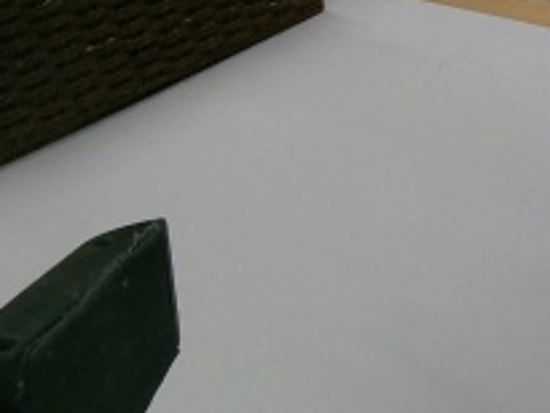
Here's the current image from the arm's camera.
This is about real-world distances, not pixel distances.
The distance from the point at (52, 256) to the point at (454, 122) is 0.25 m.
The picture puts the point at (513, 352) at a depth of 0.23 m.
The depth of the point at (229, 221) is 0.34 m.
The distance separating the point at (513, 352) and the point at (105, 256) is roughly 0.19 m.
